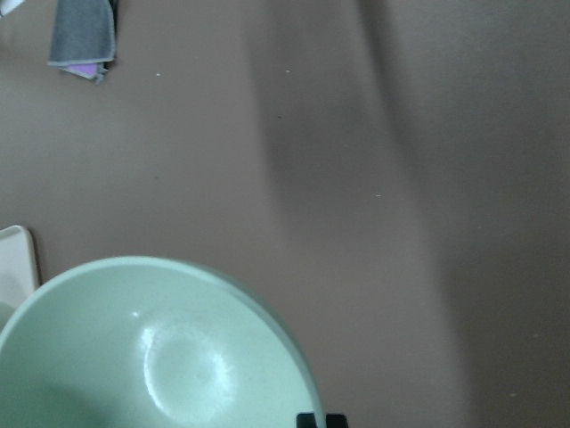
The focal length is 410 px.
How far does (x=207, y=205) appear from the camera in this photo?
48.1cm

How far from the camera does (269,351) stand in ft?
0.622

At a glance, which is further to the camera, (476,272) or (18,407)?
(476,272)

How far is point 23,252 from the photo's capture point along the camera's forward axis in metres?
0.580

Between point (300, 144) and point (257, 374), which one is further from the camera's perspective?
point (300, 144)

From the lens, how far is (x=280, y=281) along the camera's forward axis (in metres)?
0.439

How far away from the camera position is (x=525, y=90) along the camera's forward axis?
0.310m

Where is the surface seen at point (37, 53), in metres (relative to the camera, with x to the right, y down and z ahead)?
(-0.374, -0.240, 0.618)

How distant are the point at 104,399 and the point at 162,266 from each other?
79mm

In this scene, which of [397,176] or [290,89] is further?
[290,89]

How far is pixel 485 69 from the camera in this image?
325 millimetres

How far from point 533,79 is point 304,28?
223 mm

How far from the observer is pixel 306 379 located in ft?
0.543

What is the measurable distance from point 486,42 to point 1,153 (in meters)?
0.703

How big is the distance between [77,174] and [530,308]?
56.9 cm

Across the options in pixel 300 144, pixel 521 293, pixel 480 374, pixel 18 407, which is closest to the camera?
pixel 18 407

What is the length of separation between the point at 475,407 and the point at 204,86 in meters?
0.420

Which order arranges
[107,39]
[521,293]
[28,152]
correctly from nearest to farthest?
[521,293]
[107,39]
[28,152]

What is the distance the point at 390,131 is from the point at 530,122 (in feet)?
0.364

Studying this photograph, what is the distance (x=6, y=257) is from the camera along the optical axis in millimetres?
601

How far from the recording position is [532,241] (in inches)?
12.36

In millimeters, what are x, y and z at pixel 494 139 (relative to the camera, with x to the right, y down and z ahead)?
(165, -58, 325)

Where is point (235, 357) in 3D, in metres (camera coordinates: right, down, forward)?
(-0.024, 0.069, 0.197)
